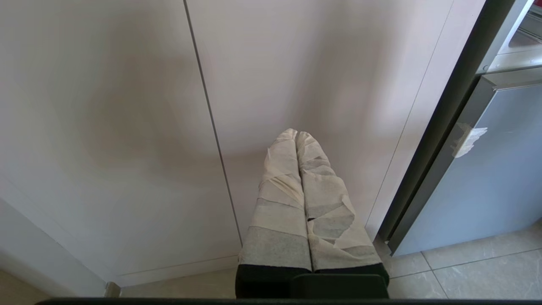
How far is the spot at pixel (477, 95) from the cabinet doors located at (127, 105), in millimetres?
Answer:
Around 695 millimetres, point to point.
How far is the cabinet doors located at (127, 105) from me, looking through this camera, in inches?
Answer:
Its depth is about 19.3 inches.
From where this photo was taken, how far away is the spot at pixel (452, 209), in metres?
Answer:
About 0.870 metres from the camera.
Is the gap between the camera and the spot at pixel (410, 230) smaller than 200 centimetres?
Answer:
Yes.
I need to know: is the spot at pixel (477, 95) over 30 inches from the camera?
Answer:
No.
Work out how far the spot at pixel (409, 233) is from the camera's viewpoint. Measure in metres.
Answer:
Approximately 0.949 metres.
